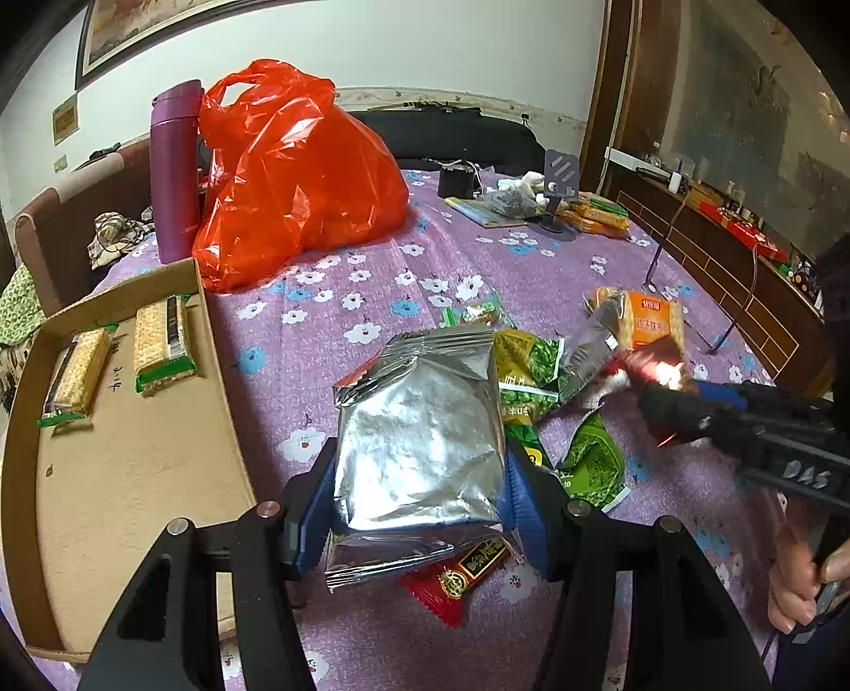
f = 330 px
Prompt: Imagine someone sliding the red plastic bag @ (299, 176) over to the purple flask. Right or left, in the image?
Response: left

Prompt: If the purple flask is the reference, is the cardboard tray @ (172, 469) farther from the camera or closer?
Response: closer

Prompt: Reply with right or left: which side of the red plastic bag @ (299, 176) is the red packet @ (441, 584) on in the image?
Response: right

Prompt: If a person carried the silver packet @ (420, 447) to the red plastic bag @ (299, 176), would they be moving it farther from the camera or closer to the camera?
Response: farther

Prompt: I'm trying to figure out the layout here. Is the cardboard tray @ (172, 469) on the left or the right of the red packet @ (441, 584) in the photo?
Response: left

Prompt: From what you can see on screen, is the purple flask up or down from the silver packet @ (420, 447)?
Response: up

Prompt: In camera depth, does carrying the red packet @ (441, 584) to the purple flask take it farther from the lens or closer to the lens?
Response: farther

